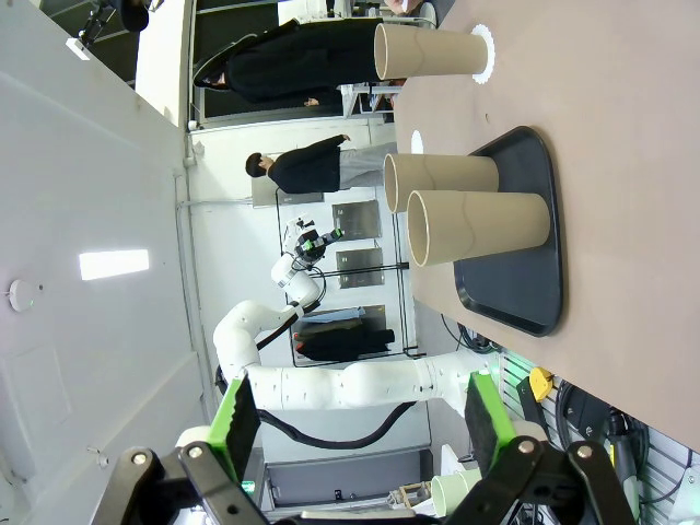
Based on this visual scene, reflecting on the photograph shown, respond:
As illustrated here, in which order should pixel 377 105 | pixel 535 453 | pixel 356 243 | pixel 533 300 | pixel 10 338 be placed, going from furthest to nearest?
pixel 356 243
pixel 377 105
pixel 10 338
pixel 533 300
pixel 535 453

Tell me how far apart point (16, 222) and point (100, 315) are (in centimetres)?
104.3

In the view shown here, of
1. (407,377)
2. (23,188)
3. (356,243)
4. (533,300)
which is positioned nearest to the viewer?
(533,300)

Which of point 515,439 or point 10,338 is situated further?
point 10,338

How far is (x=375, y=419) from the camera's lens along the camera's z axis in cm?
444.3

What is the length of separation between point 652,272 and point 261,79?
2.542m

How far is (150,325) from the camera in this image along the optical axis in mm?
3289

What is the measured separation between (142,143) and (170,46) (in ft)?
5.504

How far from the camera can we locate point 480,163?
1.782ft

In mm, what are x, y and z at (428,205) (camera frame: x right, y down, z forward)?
(79, -68, 404)

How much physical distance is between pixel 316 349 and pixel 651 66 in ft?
12.635

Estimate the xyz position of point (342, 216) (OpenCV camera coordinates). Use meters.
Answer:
(-0.099, -0.614, 4.406)

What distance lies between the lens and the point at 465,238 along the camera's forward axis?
41.2 cm

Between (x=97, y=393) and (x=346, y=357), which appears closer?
(x=97, y=393)

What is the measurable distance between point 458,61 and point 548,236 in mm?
280

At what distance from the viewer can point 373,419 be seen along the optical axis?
4.442 m

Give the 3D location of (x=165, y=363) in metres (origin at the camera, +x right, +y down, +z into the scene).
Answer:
(-1.806, 0.896, 3.518)

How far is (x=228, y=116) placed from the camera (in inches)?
179.85

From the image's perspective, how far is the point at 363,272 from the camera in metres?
4.386

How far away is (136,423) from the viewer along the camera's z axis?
2.719m

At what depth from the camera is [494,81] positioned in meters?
0.506

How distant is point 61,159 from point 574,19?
2.735 m

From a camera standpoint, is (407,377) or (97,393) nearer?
(407,377)
